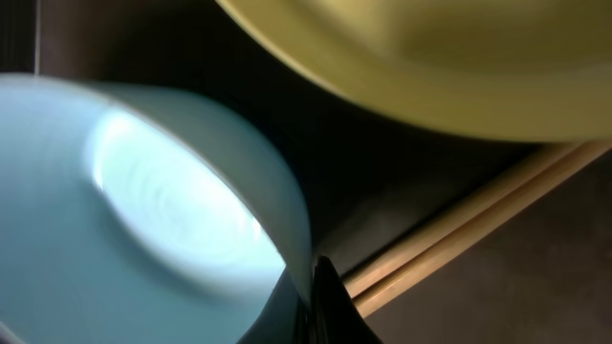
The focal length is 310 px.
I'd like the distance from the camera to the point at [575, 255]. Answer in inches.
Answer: 4.0
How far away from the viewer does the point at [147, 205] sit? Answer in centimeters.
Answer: 13.1
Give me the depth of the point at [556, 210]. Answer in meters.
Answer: 0.097
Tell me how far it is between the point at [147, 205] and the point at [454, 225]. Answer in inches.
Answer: 4.7
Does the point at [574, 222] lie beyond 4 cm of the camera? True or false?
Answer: true
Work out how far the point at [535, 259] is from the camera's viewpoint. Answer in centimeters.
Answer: 10.5
